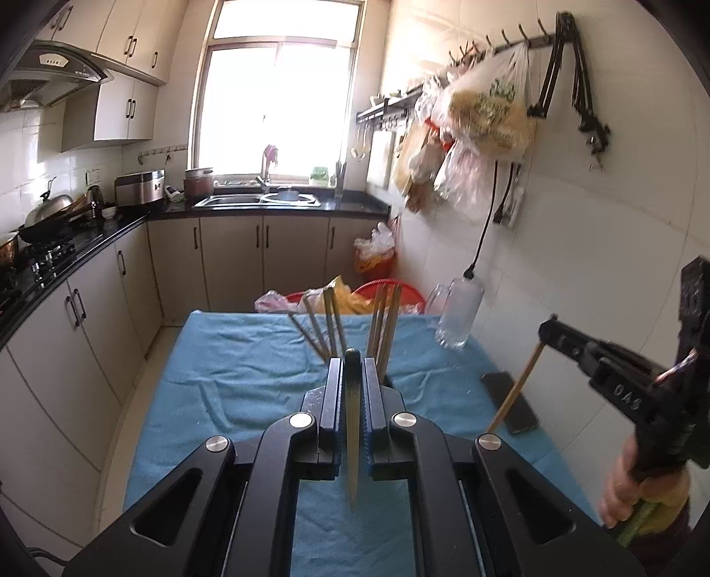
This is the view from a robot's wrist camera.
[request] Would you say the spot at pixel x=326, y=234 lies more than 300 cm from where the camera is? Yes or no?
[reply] no
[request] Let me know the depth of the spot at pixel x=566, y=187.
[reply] 44.4 cm
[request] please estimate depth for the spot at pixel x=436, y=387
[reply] 49.4 cm
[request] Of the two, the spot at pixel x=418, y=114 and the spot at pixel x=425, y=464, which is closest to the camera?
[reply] the spot at pixel x=425, y=464
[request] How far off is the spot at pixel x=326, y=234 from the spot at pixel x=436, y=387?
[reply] 118.2 cm
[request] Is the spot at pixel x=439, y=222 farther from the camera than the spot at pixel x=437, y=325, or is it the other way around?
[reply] the spot at pixel x=439, y=222
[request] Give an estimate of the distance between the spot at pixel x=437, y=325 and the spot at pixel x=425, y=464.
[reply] 67.1 cm
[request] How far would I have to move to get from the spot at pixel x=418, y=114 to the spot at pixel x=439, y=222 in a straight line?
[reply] 42.9 cm
